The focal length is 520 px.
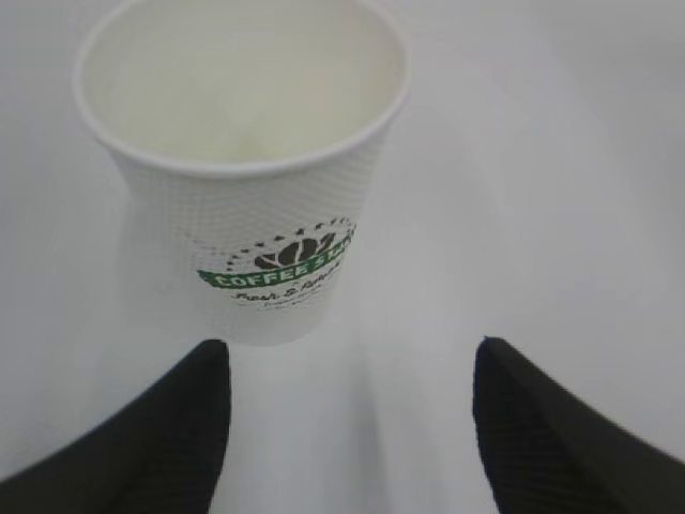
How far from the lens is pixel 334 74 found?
0.590ft

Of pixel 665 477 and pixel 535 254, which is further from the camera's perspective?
pixel 535 254

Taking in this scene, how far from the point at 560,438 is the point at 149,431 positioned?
0.204ft

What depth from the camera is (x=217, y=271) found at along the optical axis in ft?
0.526

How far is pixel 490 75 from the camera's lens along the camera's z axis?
344 millimetres

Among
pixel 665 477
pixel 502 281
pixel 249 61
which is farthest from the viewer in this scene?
pixel 502 281

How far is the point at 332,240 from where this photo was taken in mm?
164

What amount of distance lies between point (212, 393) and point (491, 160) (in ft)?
0.767

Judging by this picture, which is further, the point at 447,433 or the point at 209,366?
the point at 447,433

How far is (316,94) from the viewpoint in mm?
191

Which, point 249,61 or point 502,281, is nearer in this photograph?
point 249,61

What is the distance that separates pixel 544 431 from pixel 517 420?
0.010 metres

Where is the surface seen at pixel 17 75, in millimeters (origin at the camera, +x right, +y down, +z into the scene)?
(-187, -95, 306)

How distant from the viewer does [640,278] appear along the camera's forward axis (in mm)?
253

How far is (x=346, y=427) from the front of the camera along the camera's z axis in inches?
7.91

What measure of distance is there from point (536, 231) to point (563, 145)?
72 millimetres

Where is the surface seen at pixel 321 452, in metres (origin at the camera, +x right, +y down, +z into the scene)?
(-0.008, 0.078, 0.195)

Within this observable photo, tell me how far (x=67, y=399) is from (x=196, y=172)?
13.3 centimetres

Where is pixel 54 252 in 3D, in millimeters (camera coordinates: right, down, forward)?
(-129, 6, 237)

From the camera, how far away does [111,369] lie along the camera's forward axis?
0.207 metres

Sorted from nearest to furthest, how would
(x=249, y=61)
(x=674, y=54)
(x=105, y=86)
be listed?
(x=105, y=86), (x=249, y=61), (x=674, y=54)

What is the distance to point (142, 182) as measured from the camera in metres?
0.127

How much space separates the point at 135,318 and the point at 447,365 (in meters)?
0.132
